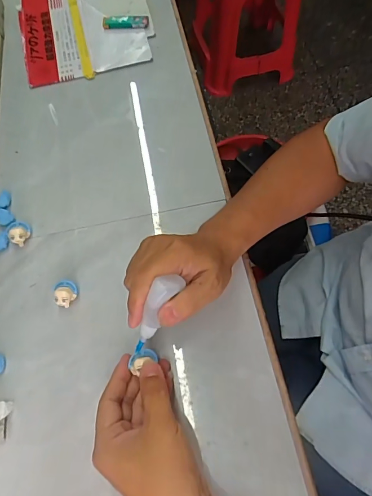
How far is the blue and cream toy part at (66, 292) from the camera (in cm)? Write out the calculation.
Endpoints: (66, 280), (66, 308)
True size ≈ 3.3 cm
Size in the image = 308 − 280 = 28 px
Focal length ≈ 370 px
Depth = focal length × true size / size in the image = 370 × 3.3 / 28 = 43.6 cm
